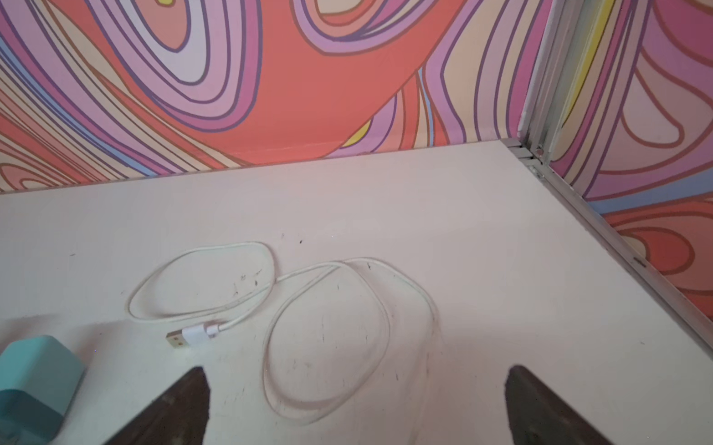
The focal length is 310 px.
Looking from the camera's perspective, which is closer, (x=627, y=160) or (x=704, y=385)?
(x=704, y=385)

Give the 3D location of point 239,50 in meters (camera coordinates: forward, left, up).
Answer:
(0.360, 0.139, 0.193)

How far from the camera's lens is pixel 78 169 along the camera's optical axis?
0.430 m

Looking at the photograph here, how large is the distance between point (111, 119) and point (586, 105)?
1.954ft

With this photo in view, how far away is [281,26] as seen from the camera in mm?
347

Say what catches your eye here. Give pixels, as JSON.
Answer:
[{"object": "loose USB cable", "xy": [222, 324]}]

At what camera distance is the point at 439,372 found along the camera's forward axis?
200 mm

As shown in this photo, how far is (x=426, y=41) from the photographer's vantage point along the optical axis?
0.365 m

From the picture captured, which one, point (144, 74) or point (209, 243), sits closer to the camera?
point (209, 243)

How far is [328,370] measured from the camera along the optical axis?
0.206 metres

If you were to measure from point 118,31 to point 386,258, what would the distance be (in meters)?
0.384

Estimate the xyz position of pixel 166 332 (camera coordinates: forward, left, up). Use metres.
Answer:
(0.237, 0.144, -0.077)

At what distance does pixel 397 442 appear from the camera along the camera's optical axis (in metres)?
0.175

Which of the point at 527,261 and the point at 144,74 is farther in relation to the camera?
the point at 144,74

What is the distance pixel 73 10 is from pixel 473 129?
1.636ft

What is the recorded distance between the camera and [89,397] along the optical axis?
0.675 ft

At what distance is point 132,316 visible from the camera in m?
0.237

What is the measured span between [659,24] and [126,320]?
50.6 centimetres
